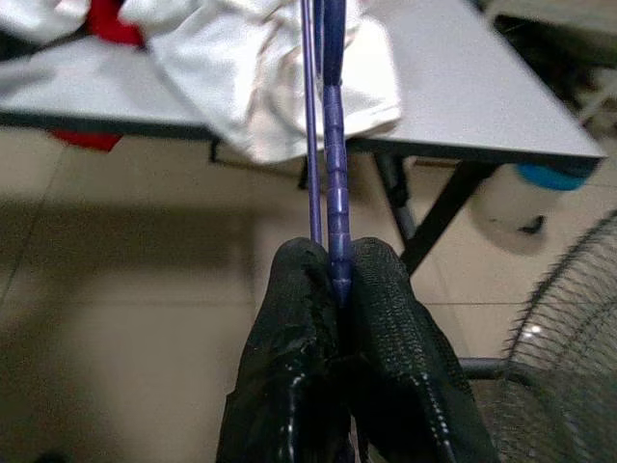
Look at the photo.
Query: Point column 564, row 284 or point column 38, row 40: which one is farther away from the camera?
Result: Point column 564, row 284
Query: From where this photo was taken, how far away is point column 443, row 114?
Result: Roughly 0.348 metres
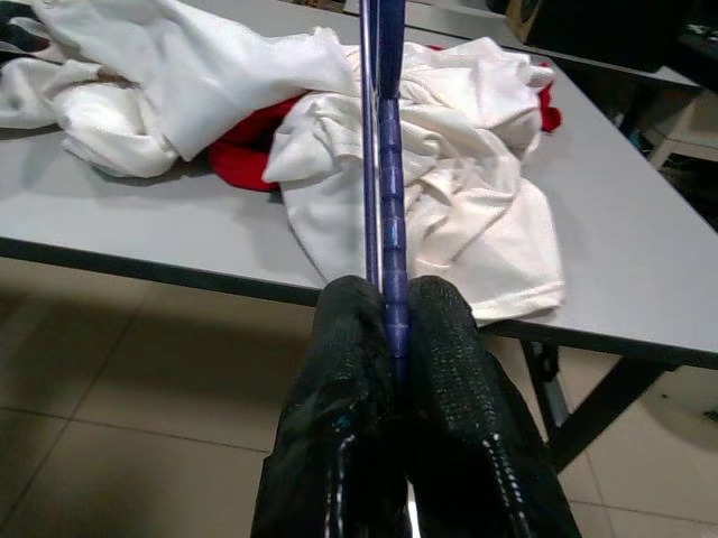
Query: Point column 447, row 434 or point column 71, row 184: which one is farther away from the camera?
Result: Point column 71, row 184
Query: From where this photo was taken, how far away is point column 162, row 182?
Result: Roughly 0.327 metres
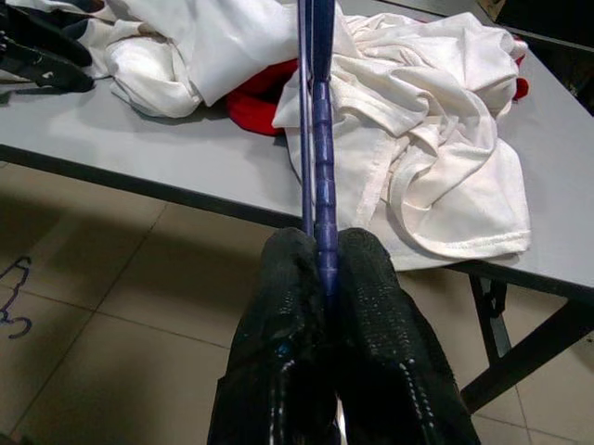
Query: Point column 396, row 187 or point column 574, row 192: which one is farther away from the camera?
Result: Point column 574, row 192
Query: From where this photo was taken, how far away is point column 138, row 53?
Result: Roughly 0.318 metres
